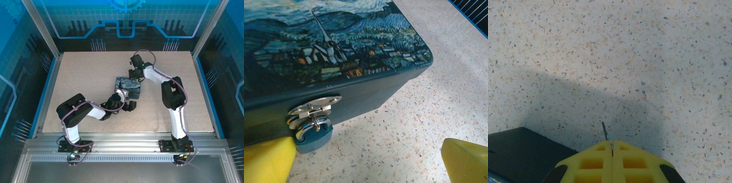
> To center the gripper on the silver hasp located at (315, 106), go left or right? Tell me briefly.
Left, judging by the image.
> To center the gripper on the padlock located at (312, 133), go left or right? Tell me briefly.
Left, judging by the image.
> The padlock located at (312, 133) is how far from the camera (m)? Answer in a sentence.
The camera is 0.095m from the padlock located at (312, 133).
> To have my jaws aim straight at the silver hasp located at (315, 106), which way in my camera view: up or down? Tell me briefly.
Needs to go up.
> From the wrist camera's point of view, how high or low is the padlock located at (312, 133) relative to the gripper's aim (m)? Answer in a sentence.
The padlock located at (312, 133) is 0.006m up.
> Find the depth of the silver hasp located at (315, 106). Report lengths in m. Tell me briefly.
Roughly 0.065m from the viewpoint.
